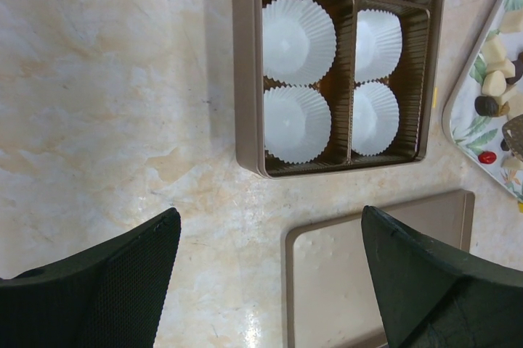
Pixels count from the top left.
### Sideways, where's the leaf-print tray located at (472, 130) compared to the fingertips?
A. 29 cm right B. 29 cm left
A

### distance left right from fingers to the brown box located at (410, 81)?
A. 15 cm left B. 15 cm right
B

### What's the straight-line gap from fingertip to the chocolate located at (487, 105)?
A. 178 cm B. 43 cm C. 88 cm
B

